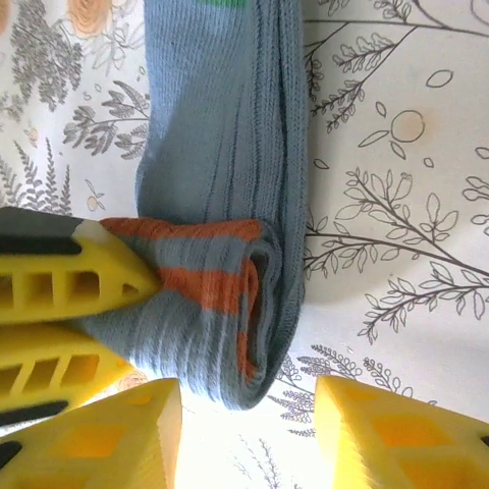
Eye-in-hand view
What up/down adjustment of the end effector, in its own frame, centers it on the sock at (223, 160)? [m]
Up 0.040 m.
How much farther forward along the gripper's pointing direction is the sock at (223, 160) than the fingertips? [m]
Around 0.068 m.
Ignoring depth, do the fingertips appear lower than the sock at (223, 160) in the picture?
Yes.
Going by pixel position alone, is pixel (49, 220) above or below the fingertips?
Above.
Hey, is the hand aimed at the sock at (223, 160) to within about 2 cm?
No.
